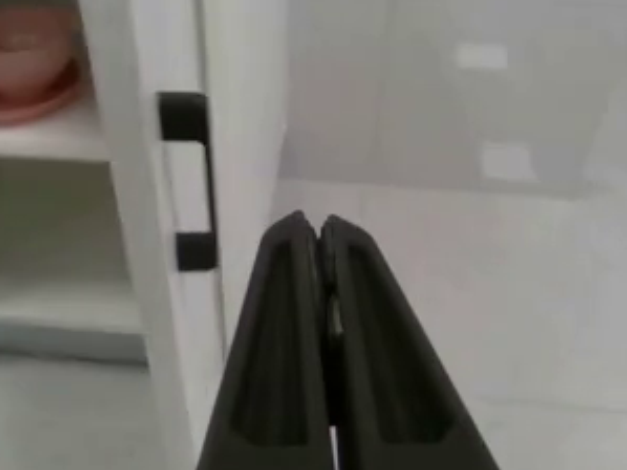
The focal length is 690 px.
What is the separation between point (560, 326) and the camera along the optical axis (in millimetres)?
1059

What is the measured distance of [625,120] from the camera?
56.69 inches

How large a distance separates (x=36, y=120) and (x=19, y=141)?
0.042 meters

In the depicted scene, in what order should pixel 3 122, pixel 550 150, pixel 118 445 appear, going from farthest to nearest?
pixel 550 150, pixel 118 445, pixel 3 122

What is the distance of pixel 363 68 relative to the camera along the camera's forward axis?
1.194 meters

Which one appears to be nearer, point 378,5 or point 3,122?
point 3,122

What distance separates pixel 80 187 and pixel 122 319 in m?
0.288

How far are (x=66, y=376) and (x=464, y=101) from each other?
795mm

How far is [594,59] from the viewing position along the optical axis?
3.768 ft

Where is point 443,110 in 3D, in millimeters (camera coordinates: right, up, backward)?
(227, 218, -1232)

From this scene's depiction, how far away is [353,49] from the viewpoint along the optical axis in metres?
1.171

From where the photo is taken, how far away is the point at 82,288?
94.3 centimetres

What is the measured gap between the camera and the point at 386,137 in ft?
4.195

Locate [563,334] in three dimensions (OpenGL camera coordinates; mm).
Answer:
(373, -150, -1049)

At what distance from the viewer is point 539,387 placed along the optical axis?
980mm

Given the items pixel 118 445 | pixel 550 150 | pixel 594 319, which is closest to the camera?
pixel 118 445

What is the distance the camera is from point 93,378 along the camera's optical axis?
964 mm

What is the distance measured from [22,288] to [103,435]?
0.777 ft

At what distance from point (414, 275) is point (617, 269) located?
330 mm

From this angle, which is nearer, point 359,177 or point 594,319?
point 594,319

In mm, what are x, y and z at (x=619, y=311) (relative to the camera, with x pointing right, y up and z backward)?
(469, -119, -1081)

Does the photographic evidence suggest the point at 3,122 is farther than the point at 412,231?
No

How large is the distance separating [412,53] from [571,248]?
0.421m
